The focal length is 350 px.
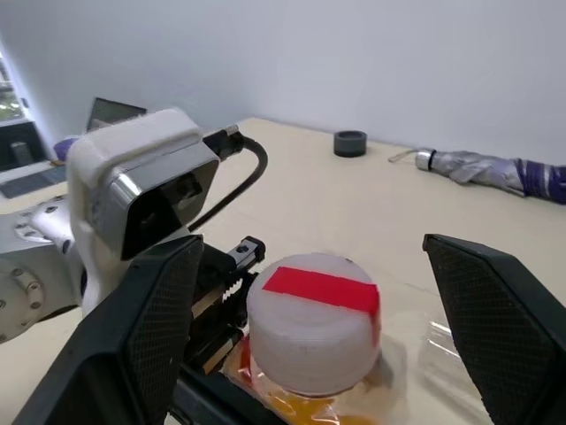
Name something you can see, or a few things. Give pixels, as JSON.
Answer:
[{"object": "table", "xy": [355, 204]}]

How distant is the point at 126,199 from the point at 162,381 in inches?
2.35

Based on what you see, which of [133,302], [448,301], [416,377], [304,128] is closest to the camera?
[133,302]

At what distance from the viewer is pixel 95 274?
0.149m

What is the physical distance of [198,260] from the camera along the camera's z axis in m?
0.098

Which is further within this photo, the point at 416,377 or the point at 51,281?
the point at 416,377

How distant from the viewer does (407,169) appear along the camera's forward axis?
0.622 m

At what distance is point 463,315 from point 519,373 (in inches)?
0.76

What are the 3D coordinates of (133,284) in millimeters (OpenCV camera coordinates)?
(-29, 15, 70)

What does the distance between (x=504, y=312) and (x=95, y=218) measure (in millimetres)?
122

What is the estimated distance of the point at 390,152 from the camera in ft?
2.283

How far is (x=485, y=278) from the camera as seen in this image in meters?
0.074

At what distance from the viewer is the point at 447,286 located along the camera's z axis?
91 mm

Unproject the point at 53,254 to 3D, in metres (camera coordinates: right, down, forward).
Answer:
(-0.116, 0.022, 0.177)

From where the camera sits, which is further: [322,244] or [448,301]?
[322,244]

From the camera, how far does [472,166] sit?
0.537m

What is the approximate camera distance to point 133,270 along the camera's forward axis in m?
0.074

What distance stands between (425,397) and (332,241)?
0.216 meters
